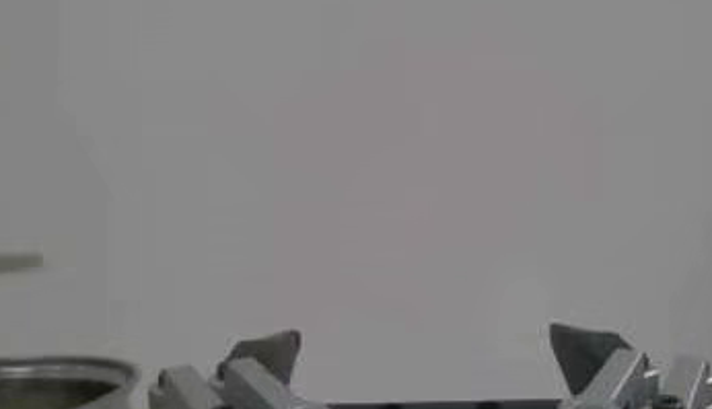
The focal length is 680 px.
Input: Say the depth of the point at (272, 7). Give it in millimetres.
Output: about 560mm
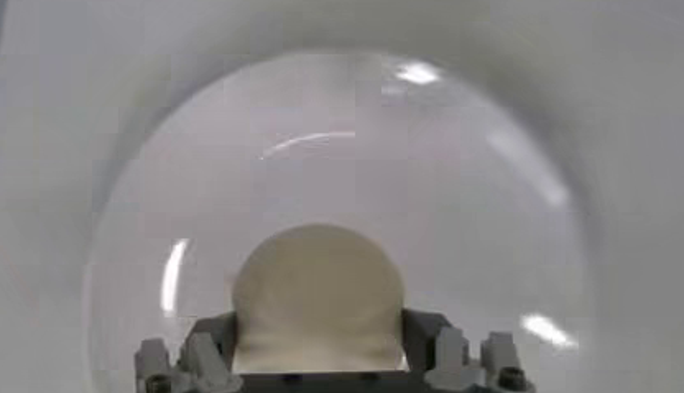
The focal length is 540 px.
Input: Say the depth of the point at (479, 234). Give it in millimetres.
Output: about 361mm
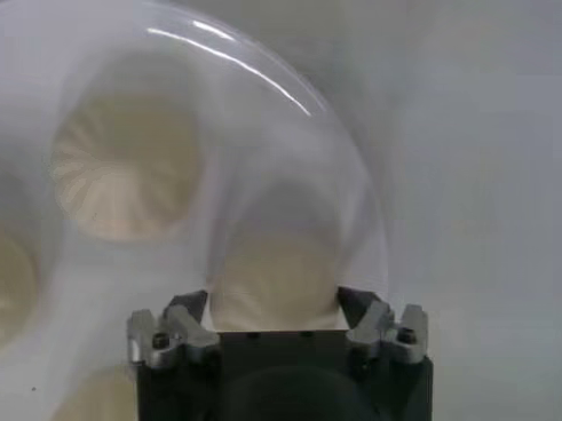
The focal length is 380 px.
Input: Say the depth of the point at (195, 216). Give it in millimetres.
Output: about 231mm
